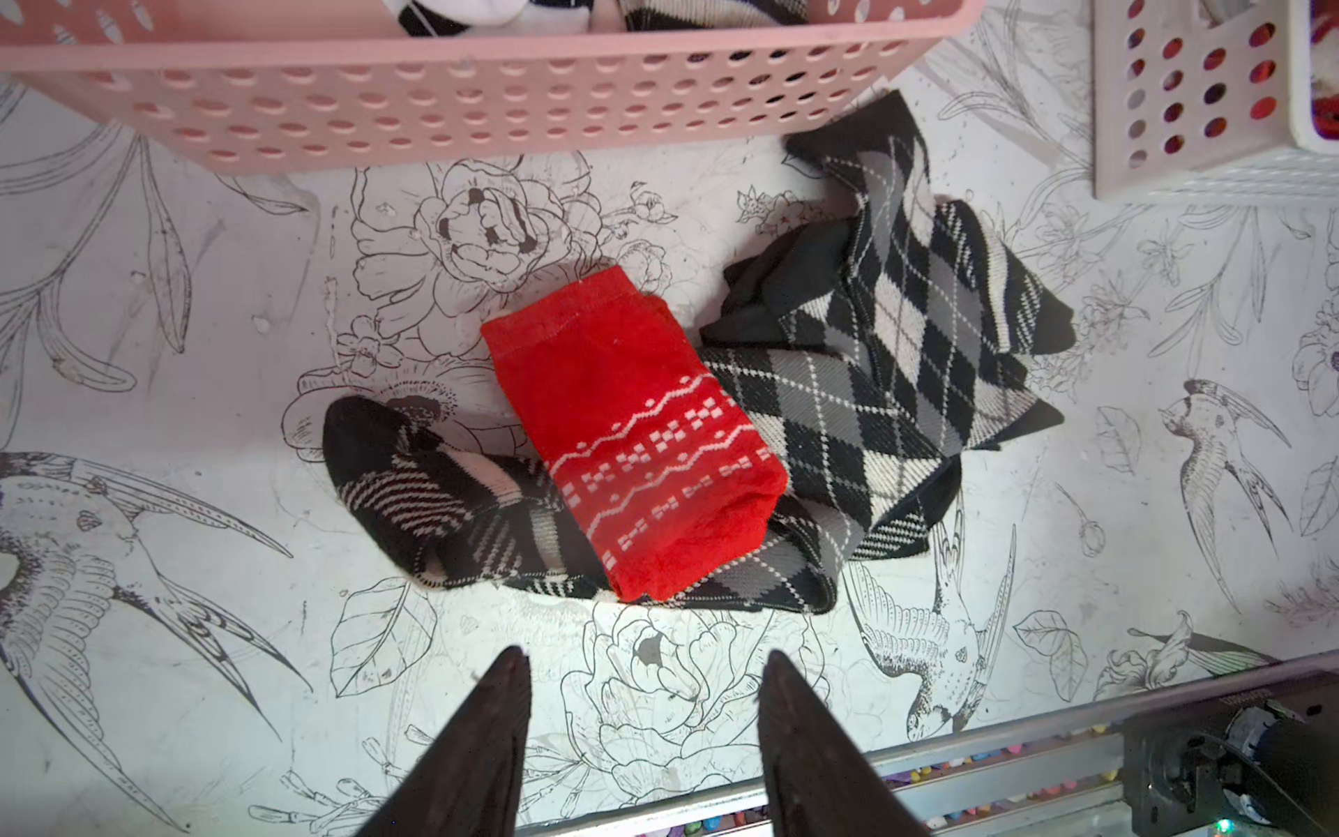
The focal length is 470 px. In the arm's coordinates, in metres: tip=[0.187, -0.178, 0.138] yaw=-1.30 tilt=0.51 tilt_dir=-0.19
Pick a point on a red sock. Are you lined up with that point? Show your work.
Red sock: at (667, 472)
Spot straight below the gripper: (601, 566)
Error right in the picture ≈ 0.028 m
Error up in the picture ≈ 0.026 m
Picture right, in the arm's axes = (cos(yaw), sin(yaw)) = (cos(-1.30), sin(-1.30)) = (0.267, -0.964)
Picture up, in the arm's axes = (-sin(yaw), cos(yaw)) = (0.964, 0.267)
Move = error right × picture right + error up × picture up = 0.028 × (0.267, -0.964) + 0.026 × (0.964, 0.267) = (0.033, -0.020) m
New position = tip + move = (0.187, -0.178) + (0.033, -0.020) = (0.220, -0.198) m
Length of the move = √(0.033² + (-0.020)²) = 0.039 m
Lined up (within 0.02 m)? 0.039 ≥ 0.02, so no
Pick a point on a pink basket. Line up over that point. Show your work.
Pink basket: at (262, 85)
Spot straight below the gripper: (601, 566)
Error right in the picture ≈ -0.092 m
Error up in the picture ≈ 0.132 m
Picture right, in the arm's axes = (cos(yaw), sin(yaw)) = (cos(-1.30), sin(-1.30)) = (0.267, -0.964)
Picture up, in the arm's axes = (-sin(yaw), cos(yaw)) = (0.964, 0.267)
Move = error right × picture right + error up × picture up = -0.092 × (0.267, -0.964) + 0.132 × (0.964, 0.267) = (0.103, 0.124) m
New position = tip + move = (0.187, -0.178) + (0.103, 0.124) = (0.290, -0.054) m
Length of the move = √(0.103² + 0.124²) = 0.161 m
Lined up before the move (within 0.02 m)? 0.161 ≥ 0.02, so no
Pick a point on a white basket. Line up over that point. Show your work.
White basket: at (1169, 91)
Spot straight below the gripper: (601, 566)
Error right in the picture ≈ 0.294 m
Error up in the picture ≈ 0.199 m
Picture right, in the arm's axes = (cos(yaw), sin(yaw)) = (cos(-1.30), sin(-1.30)) = (0.267, -0.964)
Picture up, in the arm's axes = (-sin(yaw), cos(yaw)) = (0.964, 0.267)
Move = error right × picture right + error up × picture up = 0.294 × (0.267, -0.964) + 0.199 × (0.964, 0.267) = (0.270, -0.230) m
New position = tip + move = (0.187, -0.178) + (0.270, -0.230) = (0.457, -0.408) m
Length of the move = √(0.270² + (-0.230)²) = 0.355 m
Lined up before the move (within 0.02 m)? 0.355 ≥ 0.02, so no
